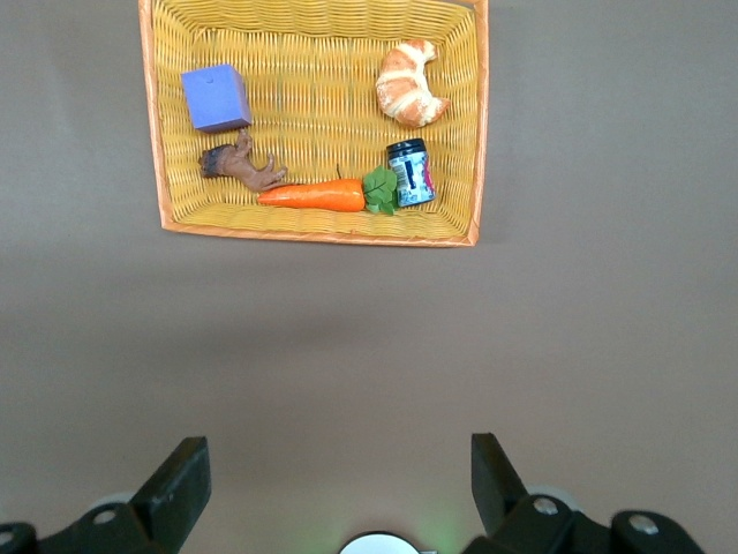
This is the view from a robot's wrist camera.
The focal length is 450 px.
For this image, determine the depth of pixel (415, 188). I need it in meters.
Around 0.56 meters.
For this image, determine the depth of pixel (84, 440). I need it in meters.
Around 0.67 meters.
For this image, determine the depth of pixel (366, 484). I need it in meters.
Around 0.68 meters.
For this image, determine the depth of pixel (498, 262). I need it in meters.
Around 0.61 meters.
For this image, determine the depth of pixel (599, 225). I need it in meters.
Around 0.60 meters.
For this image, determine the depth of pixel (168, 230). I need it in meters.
Around 0.56 meters.
